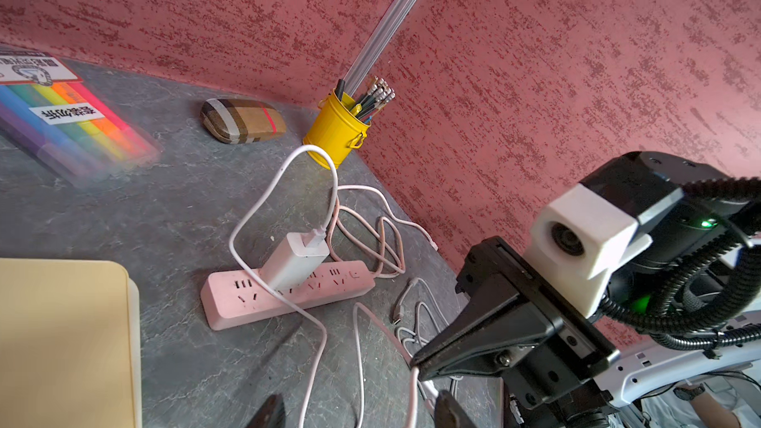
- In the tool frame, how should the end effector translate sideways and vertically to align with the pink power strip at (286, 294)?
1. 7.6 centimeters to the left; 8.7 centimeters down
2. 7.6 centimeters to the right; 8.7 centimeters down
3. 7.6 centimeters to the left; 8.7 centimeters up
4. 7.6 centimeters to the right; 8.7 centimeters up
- 1.
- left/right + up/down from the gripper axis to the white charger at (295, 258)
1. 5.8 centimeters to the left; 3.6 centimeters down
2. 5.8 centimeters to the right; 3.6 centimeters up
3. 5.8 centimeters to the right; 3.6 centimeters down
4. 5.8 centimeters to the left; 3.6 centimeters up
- 1.
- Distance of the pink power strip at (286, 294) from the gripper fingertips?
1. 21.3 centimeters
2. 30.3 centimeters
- 1.
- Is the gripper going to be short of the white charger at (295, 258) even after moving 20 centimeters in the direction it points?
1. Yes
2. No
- 2.
